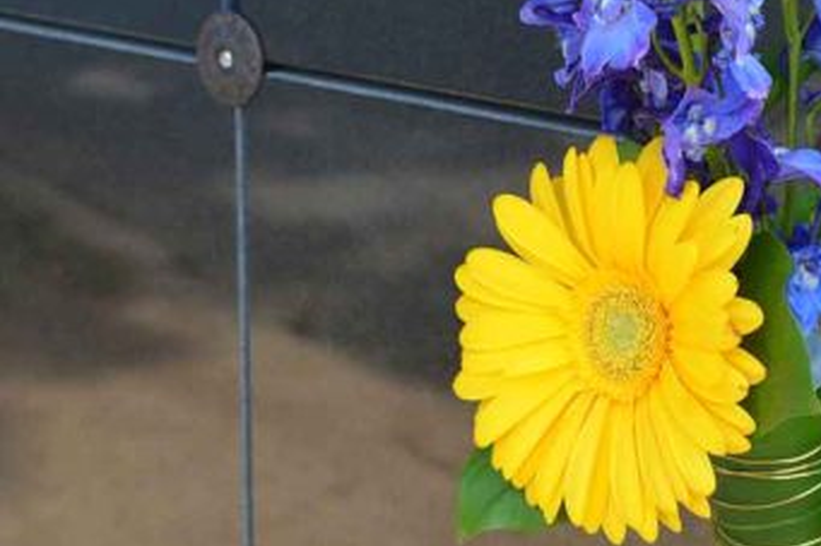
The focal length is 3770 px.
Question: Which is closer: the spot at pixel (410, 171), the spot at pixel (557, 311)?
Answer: The spot at pixel (557, 311)

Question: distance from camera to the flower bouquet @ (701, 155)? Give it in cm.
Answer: 101.0 centimeters

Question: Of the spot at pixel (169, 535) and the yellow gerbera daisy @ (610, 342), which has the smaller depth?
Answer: The yellow gerbera daisy @ (610, 342)

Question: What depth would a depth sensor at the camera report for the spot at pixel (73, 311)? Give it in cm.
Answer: 141.3 centimeters

